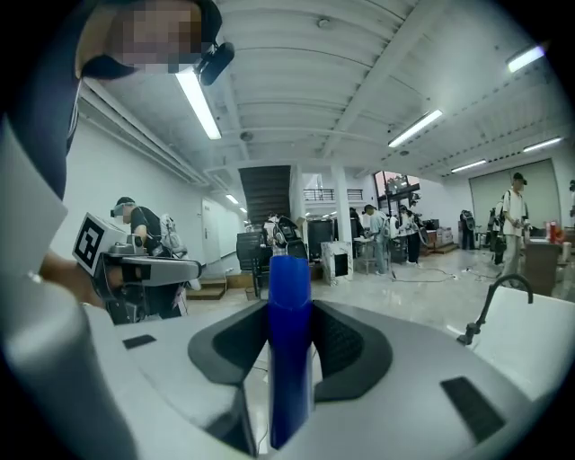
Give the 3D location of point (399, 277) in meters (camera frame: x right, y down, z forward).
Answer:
(2.312, 0.932, 2.319)

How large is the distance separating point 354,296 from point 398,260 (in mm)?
2542

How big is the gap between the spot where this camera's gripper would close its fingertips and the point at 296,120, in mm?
2718

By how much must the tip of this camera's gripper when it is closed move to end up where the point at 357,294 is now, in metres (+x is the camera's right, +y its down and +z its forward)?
(1.140, 0.974, 1.914)

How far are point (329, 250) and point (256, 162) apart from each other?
244.9 centimetres

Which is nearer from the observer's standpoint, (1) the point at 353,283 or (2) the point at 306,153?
(1) the point at 353,283

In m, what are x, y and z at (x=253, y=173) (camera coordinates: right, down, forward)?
(-0.939, -1.564, 3.364)

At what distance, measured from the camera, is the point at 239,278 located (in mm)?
2731

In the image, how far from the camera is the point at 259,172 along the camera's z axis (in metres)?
3.387

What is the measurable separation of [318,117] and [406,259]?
4212 mm

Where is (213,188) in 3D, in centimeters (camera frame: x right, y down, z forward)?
(-252.7, -148.9, 405.8)

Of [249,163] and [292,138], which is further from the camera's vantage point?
[249,163]

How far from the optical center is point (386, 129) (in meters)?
2.007

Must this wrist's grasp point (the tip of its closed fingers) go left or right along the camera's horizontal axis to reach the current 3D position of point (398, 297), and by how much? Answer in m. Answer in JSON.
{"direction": "right", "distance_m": 1.666}

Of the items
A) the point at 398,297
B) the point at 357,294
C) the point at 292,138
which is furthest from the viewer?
the point at 292,138

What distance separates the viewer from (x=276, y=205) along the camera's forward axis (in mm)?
4319

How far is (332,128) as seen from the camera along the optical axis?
7.050 feet

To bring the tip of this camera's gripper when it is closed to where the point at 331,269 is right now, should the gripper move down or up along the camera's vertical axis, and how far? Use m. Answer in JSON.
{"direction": "down", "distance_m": 0.640}

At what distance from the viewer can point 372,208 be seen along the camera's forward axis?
263.8cm

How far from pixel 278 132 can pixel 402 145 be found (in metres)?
3.022

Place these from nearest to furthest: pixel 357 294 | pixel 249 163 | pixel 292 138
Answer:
pixel 357 294 < pixel 292 138 < pixel 249 163

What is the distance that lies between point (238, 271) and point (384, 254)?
134.20 inches

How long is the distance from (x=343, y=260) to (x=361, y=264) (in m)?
1.236

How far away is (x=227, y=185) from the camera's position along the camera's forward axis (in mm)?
3828

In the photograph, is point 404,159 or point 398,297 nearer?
point 398,297

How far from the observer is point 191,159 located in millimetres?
2491

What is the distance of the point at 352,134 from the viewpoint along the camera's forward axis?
2.022 metres
